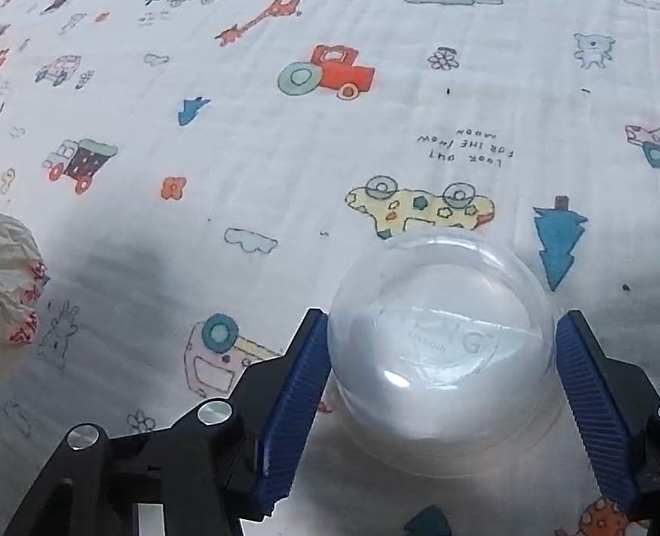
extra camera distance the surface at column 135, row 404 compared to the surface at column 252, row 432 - 2.5 inches
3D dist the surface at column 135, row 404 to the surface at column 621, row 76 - 8.9 inches
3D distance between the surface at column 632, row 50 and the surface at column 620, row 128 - 2.1 inches
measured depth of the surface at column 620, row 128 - 5.8 inches
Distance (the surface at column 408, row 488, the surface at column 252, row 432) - 2.2 inches
